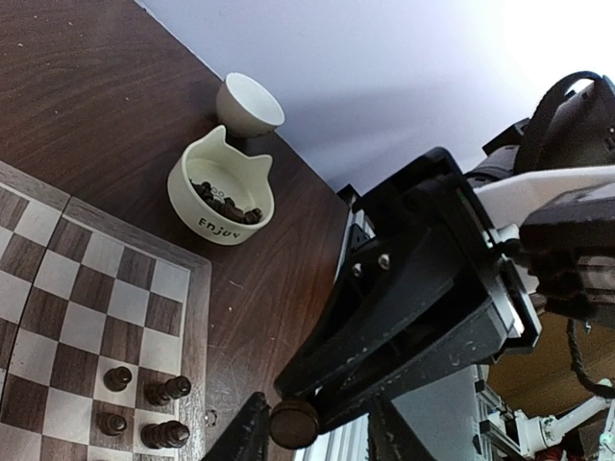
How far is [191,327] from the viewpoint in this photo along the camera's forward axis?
241 millimetres

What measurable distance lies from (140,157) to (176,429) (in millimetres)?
286

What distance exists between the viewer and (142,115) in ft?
1.142

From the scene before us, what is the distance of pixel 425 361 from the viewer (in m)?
0.103

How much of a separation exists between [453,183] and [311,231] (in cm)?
38.9

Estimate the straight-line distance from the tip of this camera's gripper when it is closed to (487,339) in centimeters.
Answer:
6.6

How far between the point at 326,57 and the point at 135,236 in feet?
1.626

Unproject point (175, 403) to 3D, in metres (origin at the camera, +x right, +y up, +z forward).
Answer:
(-0.100, -0.116, 0.195)

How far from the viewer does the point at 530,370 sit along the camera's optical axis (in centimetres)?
214.5

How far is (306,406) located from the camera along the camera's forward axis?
0.094 metres

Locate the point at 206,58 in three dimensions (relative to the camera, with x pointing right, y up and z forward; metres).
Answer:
(-0.232, 0.383, 0.580)

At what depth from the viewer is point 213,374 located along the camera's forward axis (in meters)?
0.256

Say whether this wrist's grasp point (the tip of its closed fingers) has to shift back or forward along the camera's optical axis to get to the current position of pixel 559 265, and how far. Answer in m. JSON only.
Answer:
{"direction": "back", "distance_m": 0.019}

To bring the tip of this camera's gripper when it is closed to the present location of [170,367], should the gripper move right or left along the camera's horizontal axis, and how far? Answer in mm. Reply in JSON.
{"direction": "left", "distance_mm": 108}

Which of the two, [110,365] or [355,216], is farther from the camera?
[355,216]

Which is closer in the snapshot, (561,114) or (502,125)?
(561,114)

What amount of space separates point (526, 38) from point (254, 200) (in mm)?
588

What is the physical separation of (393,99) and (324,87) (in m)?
0.137

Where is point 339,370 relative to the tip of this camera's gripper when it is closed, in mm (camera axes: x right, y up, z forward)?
(6, 11, 6)

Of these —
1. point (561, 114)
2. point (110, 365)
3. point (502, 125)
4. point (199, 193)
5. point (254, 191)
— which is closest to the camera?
point (561, 114)

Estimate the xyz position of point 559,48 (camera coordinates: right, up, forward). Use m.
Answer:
(0.479, 0.377, 0.434)

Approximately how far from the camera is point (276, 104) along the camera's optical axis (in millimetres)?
504

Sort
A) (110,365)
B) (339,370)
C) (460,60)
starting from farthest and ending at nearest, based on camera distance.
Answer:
(460,60)
(110,365)
(339,370)

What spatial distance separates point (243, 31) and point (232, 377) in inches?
24.03

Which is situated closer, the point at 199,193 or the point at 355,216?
the point at 199,193

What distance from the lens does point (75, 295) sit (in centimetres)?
17.8

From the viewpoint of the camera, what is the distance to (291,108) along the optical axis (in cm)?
61.9
